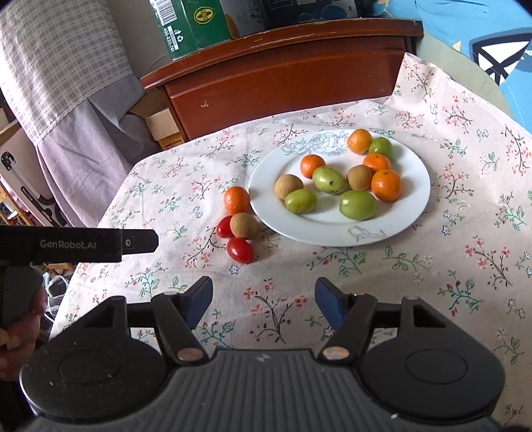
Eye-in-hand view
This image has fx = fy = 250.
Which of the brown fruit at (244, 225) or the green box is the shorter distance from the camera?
brown fruit

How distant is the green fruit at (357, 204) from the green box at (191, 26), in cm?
36.6

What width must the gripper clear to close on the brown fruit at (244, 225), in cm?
2.9

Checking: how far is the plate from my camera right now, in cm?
22.2

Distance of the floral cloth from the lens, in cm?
16.4

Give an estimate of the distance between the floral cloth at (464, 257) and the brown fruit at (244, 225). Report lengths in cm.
21.1

